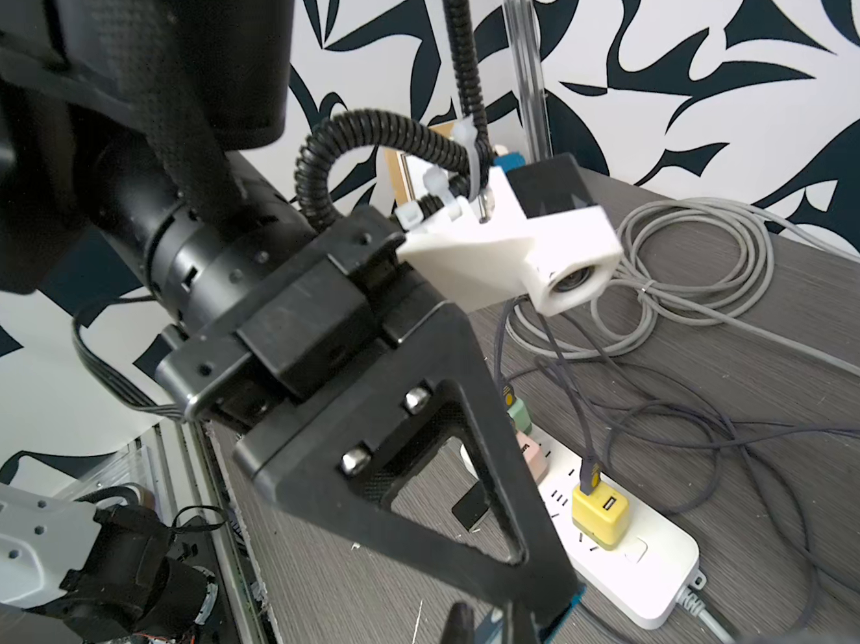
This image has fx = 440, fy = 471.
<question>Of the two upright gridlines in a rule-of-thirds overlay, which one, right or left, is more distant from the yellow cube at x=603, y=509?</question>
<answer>left</answer>
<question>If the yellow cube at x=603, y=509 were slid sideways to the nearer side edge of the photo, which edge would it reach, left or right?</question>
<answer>right</answer>
